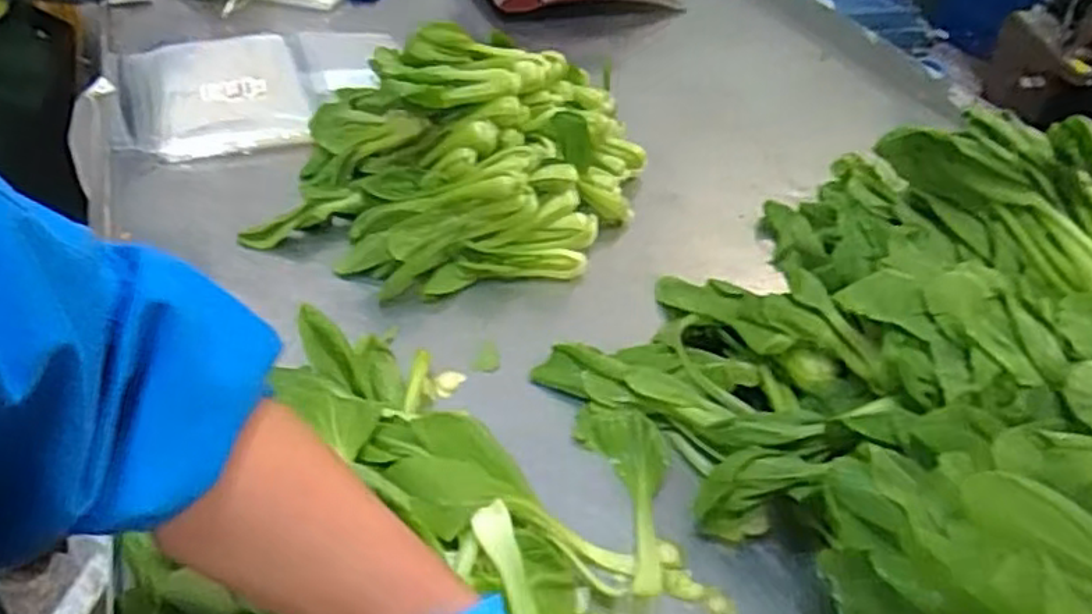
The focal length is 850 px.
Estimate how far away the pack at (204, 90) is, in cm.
106.9
